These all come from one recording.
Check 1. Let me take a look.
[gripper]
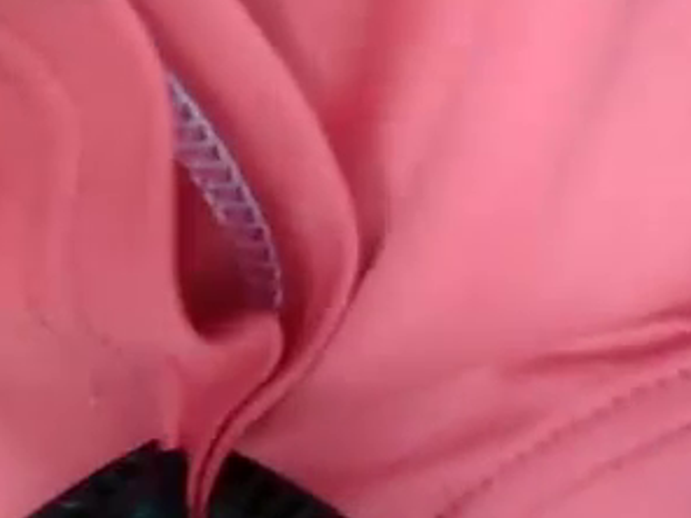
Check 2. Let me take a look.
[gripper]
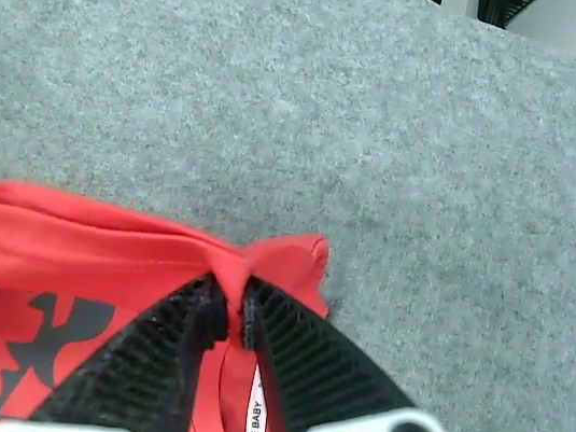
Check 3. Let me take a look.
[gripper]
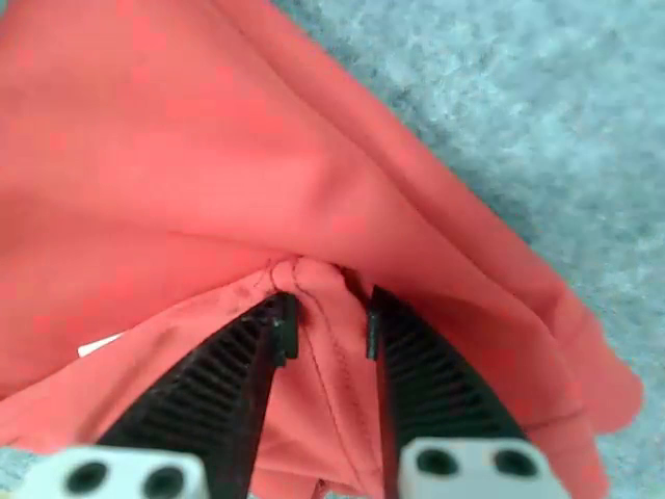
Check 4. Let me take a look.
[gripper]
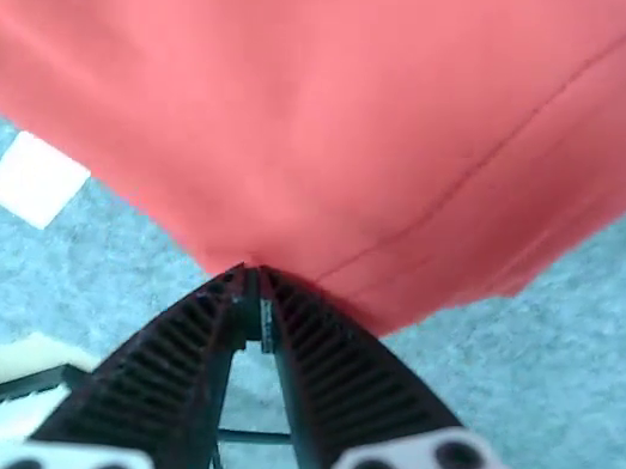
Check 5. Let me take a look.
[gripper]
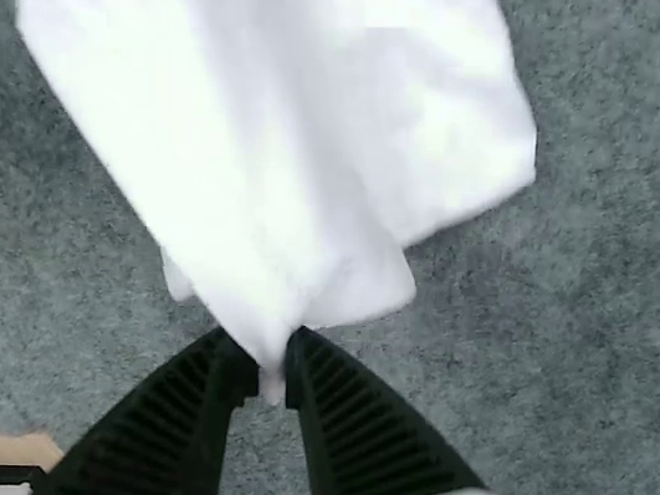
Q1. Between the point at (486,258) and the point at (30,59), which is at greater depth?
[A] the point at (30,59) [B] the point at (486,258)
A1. [B]

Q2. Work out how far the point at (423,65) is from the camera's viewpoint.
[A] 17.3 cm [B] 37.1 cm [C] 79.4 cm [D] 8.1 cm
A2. [A]

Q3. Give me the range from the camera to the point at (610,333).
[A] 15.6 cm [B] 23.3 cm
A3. [B]

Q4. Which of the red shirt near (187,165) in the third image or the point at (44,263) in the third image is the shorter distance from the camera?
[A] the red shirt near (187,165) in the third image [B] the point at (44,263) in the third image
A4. [A]

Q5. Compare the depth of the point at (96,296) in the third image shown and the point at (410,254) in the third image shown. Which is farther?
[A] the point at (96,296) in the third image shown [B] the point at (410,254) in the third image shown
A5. [A]

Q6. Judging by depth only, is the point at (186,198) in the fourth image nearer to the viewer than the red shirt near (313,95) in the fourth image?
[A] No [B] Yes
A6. [A]

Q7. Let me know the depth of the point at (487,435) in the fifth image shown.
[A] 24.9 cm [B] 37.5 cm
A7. [A]

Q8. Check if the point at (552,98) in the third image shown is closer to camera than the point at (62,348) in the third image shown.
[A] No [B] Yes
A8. [B]

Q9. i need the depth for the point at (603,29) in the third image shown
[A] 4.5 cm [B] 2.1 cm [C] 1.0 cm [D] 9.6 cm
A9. [D]

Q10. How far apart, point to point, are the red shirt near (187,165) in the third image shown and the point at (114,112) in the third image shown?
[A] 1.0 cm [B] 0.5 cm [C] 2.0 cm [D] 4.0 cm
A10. [C]

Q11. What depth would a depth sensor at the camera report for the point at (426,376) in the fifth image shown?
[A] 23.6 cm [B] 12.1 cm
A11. [A]

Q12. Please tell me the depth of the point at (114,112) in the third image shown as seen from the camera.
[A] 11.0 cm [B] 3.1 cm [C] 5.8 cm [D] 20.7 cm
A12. [A]

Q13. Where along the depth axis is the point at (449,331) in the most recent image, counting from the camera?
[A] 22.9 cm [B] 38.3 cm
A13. [A]

